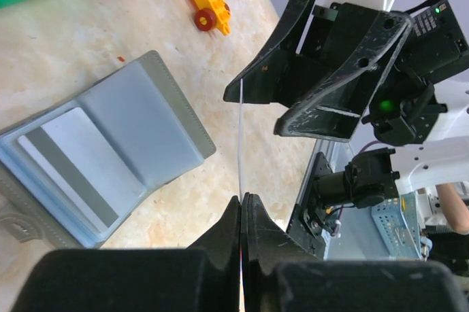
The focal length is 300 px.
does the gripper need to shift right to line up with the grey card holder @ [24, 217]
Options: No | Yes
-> No
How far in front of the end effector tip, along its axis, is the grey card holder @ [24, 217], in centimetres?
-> 1.3 cm
